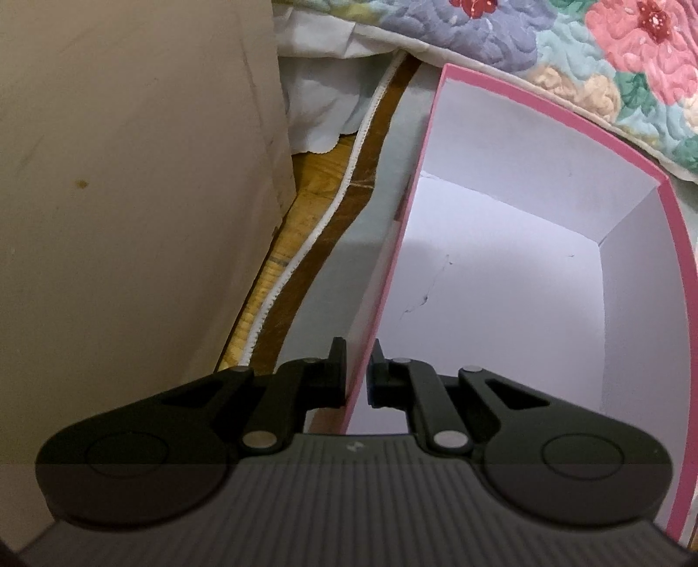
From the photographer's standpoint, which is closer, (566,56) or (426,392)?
(426,392)

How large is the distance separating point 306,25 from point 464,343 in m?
0.24

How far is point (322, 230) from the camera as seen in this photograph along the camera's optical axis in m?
0.25

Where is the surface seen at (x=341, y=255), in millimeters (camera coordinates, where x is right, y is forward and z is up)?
(-8, 235, 13)

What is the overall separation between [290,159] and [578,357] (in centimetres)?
27.2

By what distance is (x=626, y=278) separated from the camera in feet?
0.67

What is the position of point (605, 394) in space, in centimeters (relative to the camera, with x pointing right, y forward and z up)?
(20.5, 18.9, -9.8)

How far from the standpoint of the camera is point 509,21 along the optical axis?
0.543ft

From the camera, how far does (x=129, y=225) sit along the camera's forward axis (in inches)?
3.85

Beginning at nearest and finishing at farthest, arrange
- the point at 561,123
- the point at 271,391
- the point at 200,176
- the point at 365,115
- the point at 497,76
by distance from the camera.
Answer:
the point at 271,391 < the point at 200,176 < the point at 561,123 < the point at 497,76 < the point at 365,115

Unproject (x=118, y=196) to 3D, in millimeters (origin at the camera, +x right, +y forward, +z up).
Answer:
(-81, 88, 27)

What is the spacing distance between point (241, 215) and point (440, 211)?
0.15 metres

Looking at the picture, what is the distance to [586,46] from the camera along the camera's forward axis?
168 mm

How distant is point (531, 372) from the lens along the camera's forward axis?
0.20 meters

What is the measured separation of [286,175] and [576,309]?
0.26 meters

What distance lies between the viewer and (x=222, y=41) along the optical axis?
4.08 inches

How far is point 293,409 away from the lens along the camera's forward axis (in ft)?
0.25

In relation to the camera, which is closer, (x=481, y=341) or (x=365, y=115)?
(x=481, y=341)

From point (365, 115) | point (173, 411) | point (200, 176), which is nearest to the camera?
point (173, 411)

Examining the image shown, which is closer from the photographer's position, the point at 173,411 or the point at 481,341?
the point at 173,411

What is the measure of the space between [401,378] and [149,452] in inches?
3.05

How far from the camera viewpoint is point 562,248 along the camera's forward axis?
0.797 ft

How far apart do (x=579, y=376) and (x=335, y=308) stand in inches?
7.89
